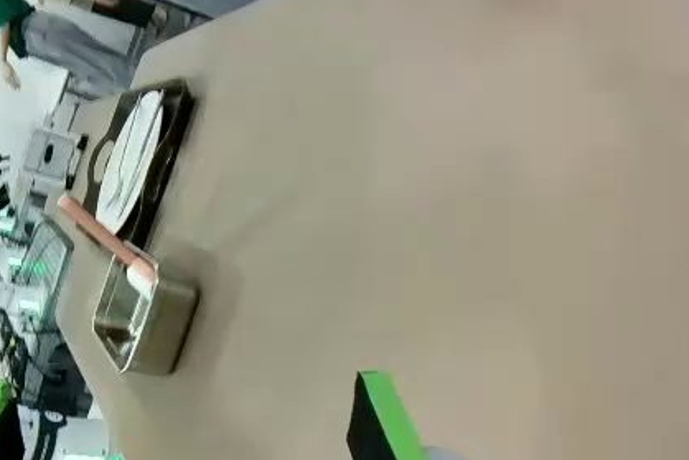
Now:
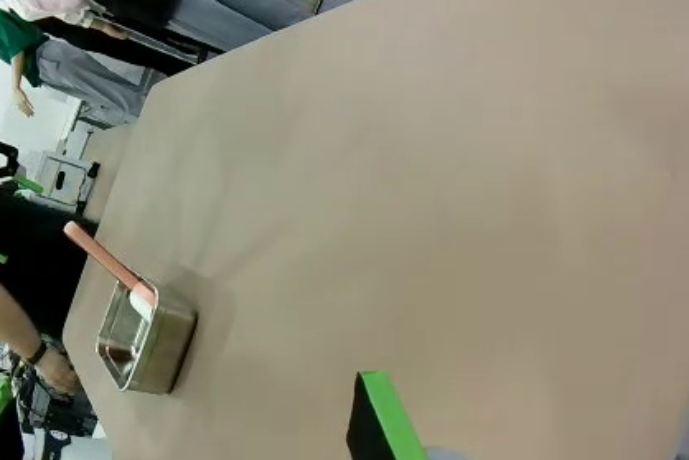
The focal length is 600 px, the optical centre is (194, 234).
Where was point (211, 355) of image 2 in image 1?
[215, 334]
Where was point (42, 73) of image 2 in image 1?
[28, 44]
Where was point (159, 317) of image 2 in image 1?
[159, 294]
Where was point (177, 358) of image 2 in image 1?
[178, 337]
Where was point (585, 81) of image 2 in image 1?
[624, 42]
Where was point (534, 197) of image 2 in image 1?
[573, 164]
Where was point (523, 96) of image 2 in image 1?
[555, 57]
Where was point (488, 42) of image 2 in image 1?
[513, 0]
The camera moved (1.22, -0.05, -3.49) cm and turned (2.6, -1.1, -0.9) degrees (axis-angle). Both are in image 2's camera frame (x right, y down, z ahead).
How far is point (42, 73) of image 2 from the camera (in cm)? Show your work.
In image 1: (28, 44)
Lens distortion: too large to triangulate
Estimated depth ≈ 305.7 cm
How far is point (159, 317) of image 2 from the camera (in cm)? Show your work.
In image 1: (159, 294)
Lens distortion: small
Without the rotation = (159, 294) rotated by (-2.6, 1.1, 0.9) degrees = (169, 321)
Parallax in x = 169 − 159 = 10 px
Pixels from centre = 169 − 194 = -25 px
Depth = (focal length × move right − pixels from centre × move ahead) / parallax = (600 × 1.22 − (-25) × (-3.49)) / 10 = (732 − 87.25) / 10 = 644.75 / 10 = 64.5 cm
